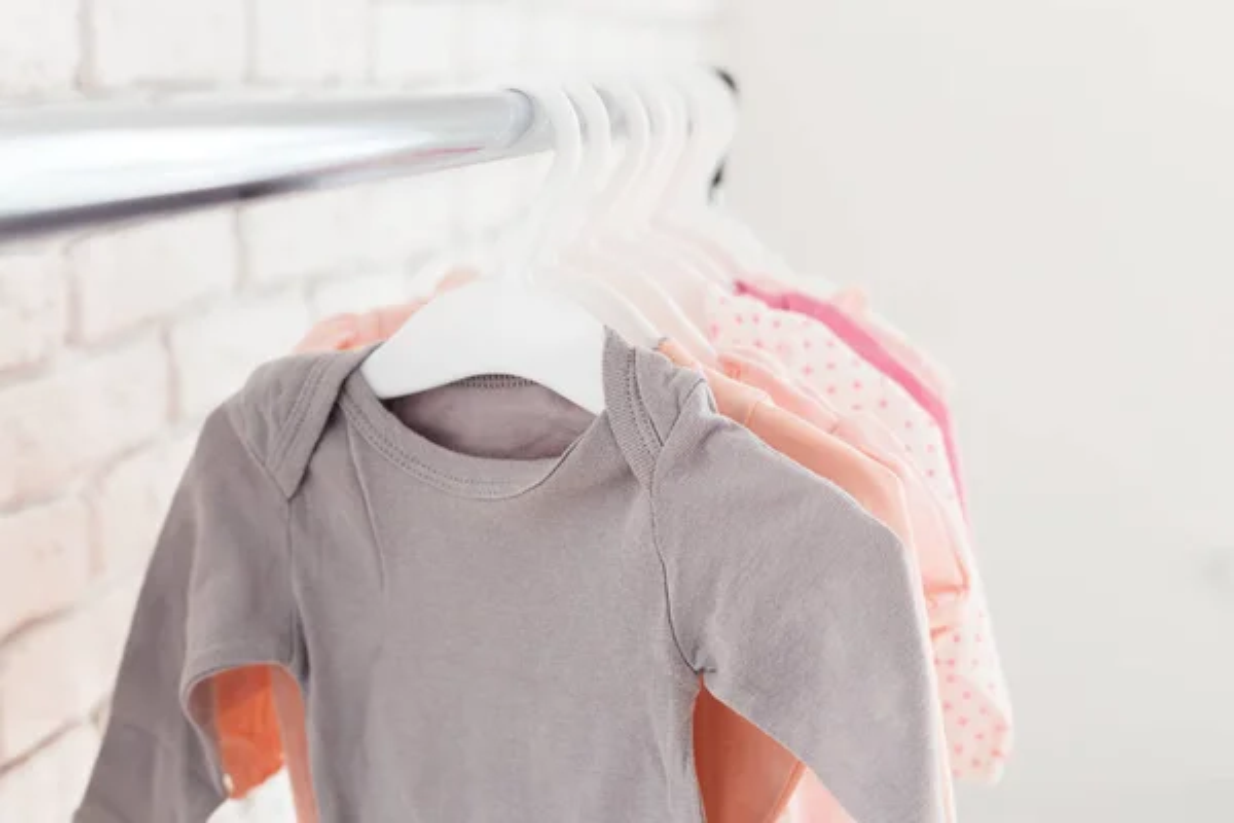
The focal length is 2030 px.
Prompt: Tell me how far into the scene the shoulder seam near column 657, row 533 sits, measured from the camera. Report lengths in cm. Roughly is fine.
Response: 77 centimeters

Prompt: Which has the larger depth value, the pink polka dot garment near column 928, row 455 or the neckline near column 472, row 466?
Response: The pink polka dot garment

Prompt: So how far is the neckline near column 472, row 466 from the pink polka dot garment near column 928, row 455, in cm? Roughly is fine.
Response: 25 centimeters

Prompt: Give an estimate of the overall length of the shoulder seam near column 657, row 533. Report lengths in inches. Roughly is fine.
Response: 4 inches

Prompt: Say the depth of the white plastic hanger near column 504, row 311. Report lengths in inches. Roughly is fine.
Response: 32 inches

